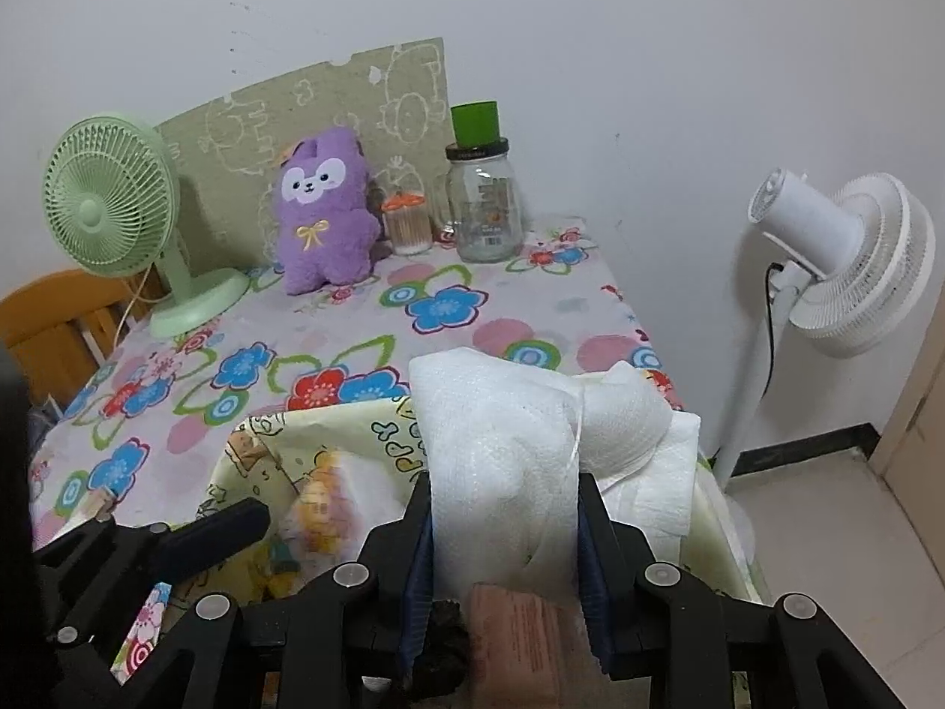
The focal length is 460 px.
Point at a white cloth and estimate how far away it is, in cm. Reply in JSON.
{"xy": [510, 434], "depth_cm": 9.4}
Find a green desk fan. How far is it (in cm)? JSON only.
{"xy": [118, 227], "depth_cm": 37.7}
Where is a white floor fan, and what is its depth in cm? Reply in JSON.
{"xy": [860, 244], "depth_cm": 46.3}
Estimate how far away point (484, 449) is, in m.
0.093
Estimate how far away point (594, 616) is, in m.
0.078
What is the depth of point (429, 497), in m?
0.103
